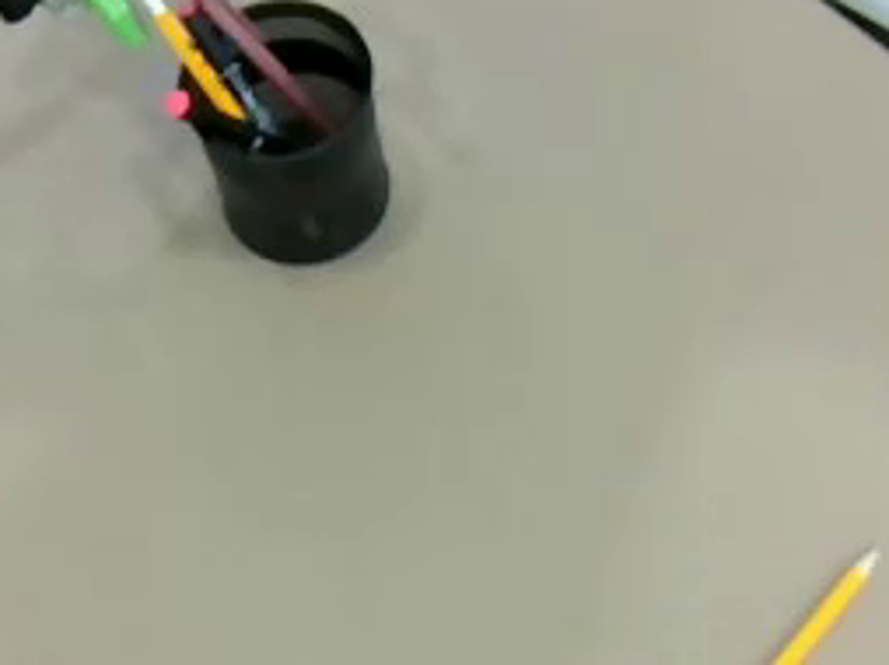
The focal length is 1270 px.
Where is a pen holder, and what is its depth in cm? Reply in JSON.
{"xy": [309, 183], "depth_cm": 53.0}
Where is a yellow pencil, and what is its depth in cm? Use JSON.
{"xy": [848, 586], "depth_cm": 51.5}
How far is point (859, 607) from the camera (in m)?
0.52
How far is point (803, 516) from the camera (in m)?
0.53
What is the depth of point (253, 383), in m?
0.58
